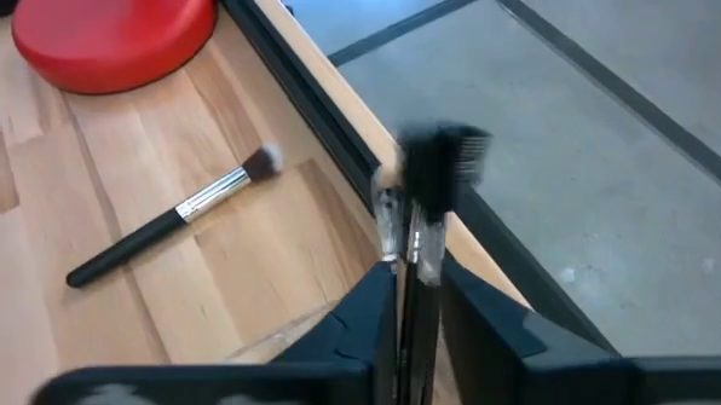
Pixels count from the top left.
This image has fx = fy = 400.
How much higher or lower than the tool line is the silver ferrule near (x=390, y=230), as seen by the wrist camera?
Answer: up by 1.3cm
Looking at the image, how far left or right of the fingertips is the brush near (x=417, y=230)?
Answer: left by 0.2cm
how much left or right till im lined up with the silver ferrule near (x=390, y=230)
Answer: left by 0.9cm
